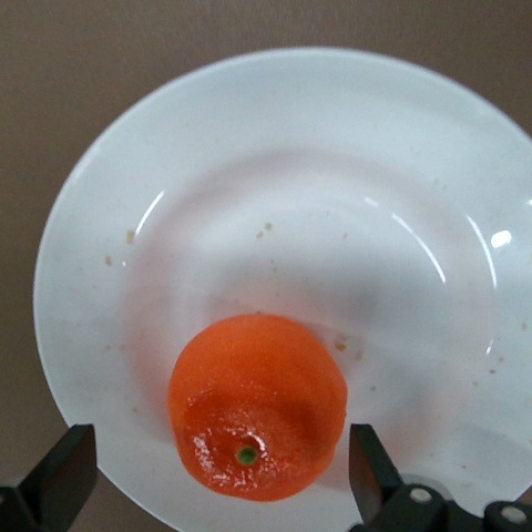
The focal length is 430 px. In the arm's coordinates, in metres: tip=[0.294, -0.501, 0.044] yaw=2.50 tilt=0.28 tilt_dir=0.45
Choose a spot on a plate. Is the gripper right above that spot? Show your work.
Plate: at (341, 191)
Going straight down, the gripper lands at: (223, 433)
Gap right in the image: about 0.044 m
Gap up in the image: about 0.085 m
Image right, in the arm's axes = (cos(yaw), sin(yaw)) = (cos(2.50), sin(2.50)) = (-0.801, 0.598)
Image up, in the arm's axes = (-sin(yaw), cos(yaw)) = (-0.598, -0.801)
Move = gap right * image right + gap up * image up = 0.044 * (-0.801, 0.598) + 0.085 * (-0.598, -0.801) = (-0.086, -0.042) m
New position = tip + move = (0.294, -0.501) + (-0.086, -0.042) = (0.208, -0.543) m
Distance to move = sqrt((-0.086)^2 + (-0.042)^2) = 0.096 m
Lined up (within 0.02 m)? 0.096 >= 0.02, so no
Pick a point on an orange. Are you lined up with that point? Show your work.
Orange: at (258, 392)
Going straight down, the gripper lands at: (223, 433)
Gap right in the image: about 0.014 m
Gap up in the image: about 0.023 m
Image right, in the arm's axes = (cos(yaw), sin(yaw)) = (cos(2.50), sin(2.50)) = (-0.801, 0.598)
Image up, in the arm's axes = (-sin(yaw), cos(yaw)) = (-0.598, -0.801)
Move = gap right * image right + gap up * image up = 0.014 * (-0.801, 0.598) + 0.023 * (-0.598, -0.801) = (-0.025, -0.010) m
New position = tip + move = (0.294, -0.501) + (-0.025, -0.010) = (0.269, -0.511) m
Distance to move = sqrt((-0.025)^2 + (-0.010)^2) = 0.027 m
Lined up (within 0.02 m)? 0.027 >= 0.02, so no
